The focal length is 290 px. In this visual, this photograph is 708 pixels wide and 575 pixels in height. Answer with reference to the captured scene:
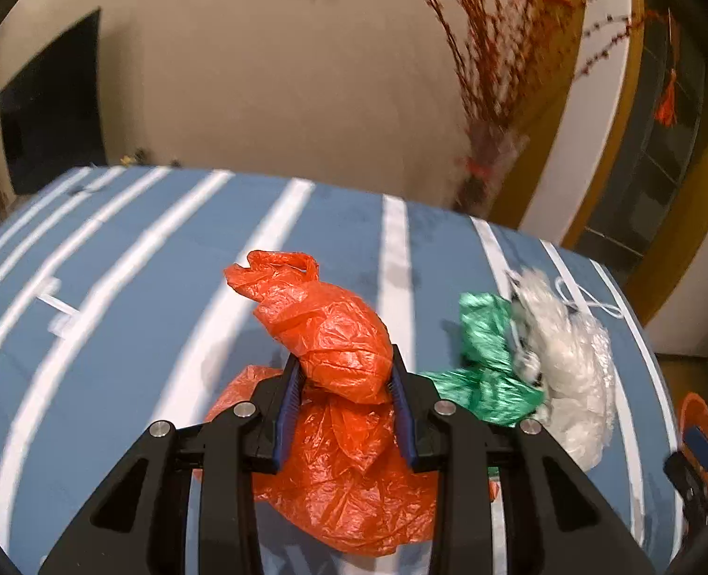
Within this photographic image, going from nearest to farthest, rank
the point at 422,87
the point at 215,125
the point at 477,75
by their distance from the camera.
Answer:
the point at 477,75, the point at 422,87, the point at 215,125

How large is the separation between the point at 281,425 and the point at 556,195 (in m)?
0.999

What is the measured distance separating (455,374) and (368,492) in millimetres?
130

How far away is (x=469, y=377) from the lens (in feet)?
0.618

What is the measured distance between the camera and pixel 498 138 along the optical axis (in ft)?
1.296

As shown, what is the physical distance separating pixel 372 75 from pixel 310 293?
2.432ft

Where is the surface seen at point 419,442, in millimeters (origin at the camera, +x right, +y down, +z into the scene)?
(18, 41, 67)

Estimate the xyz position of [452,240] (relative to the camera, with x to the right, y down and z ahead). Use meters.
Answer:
(0.124, -0.058, 0.347)

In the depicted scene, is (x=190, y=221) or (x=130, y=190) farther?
(x=130, y=190)

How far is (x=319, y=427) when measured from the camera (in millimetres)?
101

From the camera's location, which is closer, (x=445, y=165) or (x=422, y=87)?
(x=422, y=87)

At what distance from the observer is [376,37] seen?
1.740 feet

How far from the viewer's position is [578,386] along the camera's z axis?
0.478 feet

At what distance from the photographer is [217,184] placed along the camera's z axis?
37.0 centimetres

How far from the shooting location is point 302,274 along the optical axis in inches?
5.43

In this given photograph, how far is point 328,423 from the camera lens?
102 millimetres

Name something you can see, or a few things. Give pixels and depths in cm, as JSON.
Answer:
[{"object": "crumpled orange plastic bag", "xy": [329, 324], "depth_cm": 11.0}, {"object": "blue striped table", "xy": [113, 306], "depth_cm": 19.1}, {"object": "green bag", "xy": [483, 348], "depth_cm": 19.7}]

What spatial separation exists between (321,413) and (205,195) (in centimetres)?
35.0
